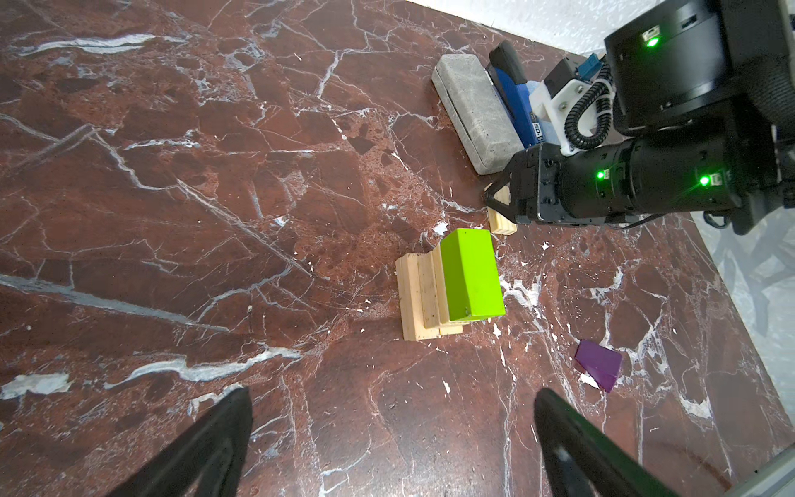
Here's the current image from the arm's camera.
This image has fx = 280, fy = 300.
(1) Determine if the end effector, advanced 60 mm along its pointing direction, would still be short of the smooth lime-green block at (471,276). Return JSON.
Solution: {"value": true}
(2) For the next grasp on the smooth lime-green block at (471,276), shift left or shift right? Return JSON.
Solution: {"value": "right"}
